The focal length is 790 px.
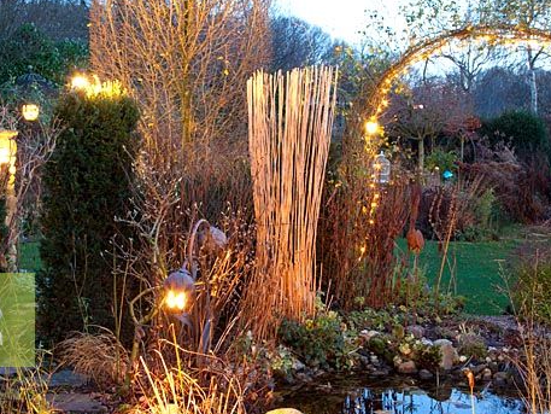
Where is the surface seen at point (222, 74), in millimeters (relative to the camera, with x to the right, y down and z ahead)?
(-569, -1409, 8536)

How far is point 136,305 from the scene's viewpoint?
4595 millimetres

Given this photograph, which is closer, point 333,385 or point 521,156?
point 333,385

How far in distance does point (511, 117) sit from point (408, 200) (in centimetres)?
837

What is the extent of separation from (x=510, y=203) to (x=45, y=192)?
366 inches

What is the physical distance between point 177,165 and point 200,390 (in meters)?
2.53

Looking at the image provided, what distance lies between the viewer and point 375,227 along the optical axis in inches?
250

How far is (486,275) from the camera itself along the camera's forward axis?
8.34m

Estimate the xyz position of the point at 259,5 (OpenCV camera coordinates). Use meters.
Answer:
(-0.17, -2.05, 8.26)

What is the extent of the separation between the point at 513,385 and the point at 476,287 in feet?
9.46

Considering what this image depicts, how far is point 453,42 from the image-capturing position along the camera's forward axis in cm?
694

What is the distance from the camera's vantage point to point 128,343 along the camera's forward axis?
4.64m

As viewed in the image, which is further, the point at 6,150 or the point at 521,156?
the point at 521,156

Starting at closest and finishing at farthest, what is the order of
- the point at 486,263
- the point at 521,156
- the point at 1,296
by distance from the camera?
the point at 1,296, the point at 486,263, the point at 521,156

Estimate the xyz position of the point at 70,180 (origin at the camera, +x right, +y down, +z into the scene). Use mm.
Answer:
(-1225, -159, 4703)

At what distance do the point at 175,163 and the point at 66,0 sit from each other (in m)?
12.4

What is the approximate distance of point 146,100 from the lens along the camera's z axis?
8.00 m

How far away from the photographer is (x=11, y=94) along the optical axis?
11221 millimetres

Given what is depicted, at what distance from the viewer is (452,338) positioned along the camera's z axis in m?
5.56

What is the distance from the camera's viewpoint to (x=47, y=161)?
15.2 ft

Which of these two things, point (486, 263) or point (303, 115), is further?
point (486, 263)

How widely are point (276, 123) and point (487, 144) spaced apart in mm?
10080

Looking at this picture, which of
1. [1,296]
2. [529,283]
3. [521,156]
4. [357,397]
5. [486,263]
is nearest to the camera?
[1,296]
